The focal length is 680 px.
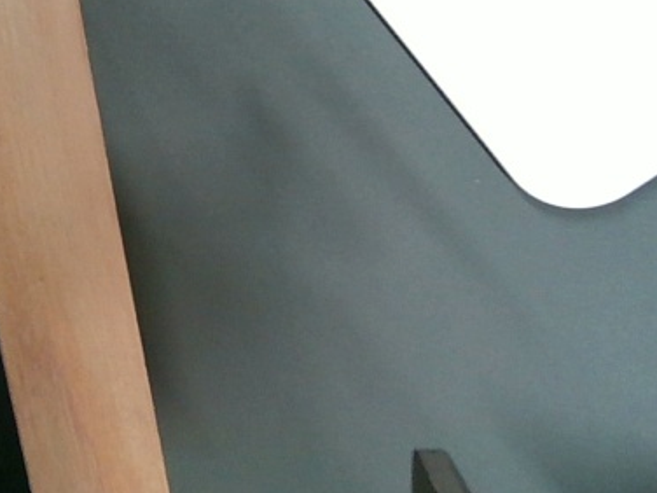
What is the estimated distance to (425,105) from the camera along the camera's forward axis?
13.75 inches

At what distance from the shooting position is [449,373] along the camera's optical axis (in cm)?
37.7

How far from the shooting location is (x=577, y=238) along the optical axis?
13.54 inches

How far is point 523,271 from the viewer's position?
0.354 metres

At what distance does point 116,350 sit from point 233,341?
0.639ft

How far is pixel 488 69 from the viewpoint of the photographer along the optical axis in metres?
0.334

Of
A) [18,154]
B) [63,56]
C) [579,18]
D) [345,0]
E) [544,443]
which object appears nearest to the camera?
[18,154]

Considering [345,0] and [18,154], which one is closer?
[18,154]

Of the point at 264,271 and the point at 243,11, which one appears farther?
the point at 264,271

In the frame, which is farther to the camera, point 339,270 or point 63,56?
point 339,270

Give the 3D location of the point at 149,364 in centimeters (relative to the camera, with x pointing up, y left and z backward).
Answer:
(-7.8, 11.8, -43.5)

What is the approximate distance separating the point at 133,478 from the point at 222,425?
0.211 m

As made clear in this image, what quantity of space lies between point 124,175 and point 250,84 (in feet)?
0.334

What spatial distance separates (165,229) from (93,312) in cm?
20.5

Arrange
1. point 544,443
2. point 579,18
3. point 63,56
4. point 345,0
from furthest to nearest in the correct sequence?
point 544,443 > point 345,0 > point 579,18 > point 63,56

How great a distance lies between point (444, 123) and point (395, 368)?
0.137 metres

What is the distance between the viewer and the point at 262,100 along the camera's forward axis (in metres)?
0.371

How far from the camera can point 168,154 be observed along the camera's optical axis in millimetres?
396

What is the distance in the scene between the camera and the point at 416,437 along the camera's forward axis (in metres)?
0.391

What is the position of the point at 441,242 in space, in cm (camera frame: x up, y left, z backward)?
(0.3, -5.8, -36.3)

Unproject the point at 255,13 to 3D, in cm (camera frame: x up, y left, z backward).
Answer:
(12.7, 4.0, -36.1)

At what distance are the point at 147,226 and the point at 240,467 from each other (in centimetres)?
16.5

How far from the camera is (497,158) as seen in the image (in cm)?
34.2
